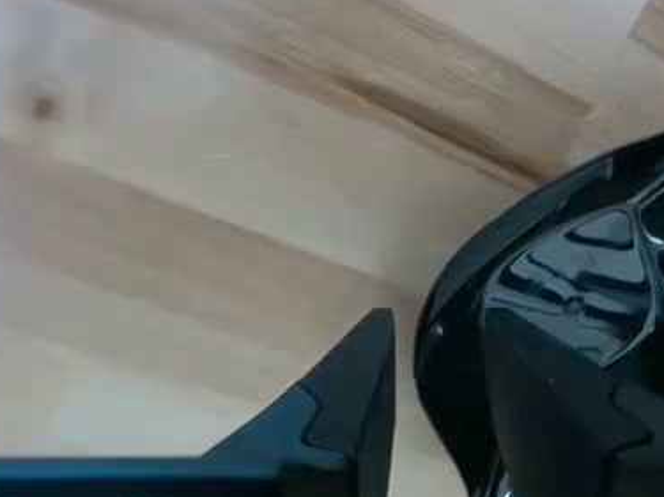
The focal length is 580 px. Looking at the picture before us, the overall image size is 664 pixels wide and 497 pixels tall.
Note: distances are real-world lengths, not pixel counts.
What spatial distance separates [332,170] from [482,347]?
5.1cm

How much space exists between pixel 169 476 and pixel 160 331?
111 millimetres

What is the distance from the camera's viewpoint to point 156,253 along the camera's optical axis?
5.34 inches

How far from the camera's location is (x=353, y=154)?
128 millimetres

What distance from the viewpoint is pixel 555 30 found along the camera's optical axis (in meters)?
0.119

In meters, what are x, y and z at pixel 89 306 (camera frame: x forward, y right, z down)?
(0.140, -0.055, 0.013)

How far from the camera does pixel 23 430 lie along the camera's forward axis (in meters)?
0.151

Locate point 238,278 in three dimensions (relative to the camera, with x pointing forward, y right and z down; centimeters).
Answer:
(13.8, -2.1, 0.7)

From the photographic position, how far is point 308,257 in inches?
5.38

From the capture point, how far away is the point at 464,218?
13.4 centimetres

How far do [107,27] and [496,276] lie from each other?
9.1 centimetres

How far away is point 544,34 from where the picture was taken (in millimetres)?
120

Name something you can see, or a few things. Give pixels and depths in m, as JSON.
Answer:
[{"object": "glossy plate", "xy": [633, 308], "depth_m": 0.113}]

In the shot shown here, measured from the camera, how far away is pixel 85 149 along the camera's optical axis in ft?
0.417

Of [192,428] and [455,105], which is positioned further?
[192,428]

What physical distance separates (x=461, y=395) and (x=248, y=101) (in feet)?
0.249

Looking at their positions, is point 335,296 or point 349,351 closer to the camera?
point 349,351

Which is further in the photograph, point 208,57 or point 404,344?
point 404,344
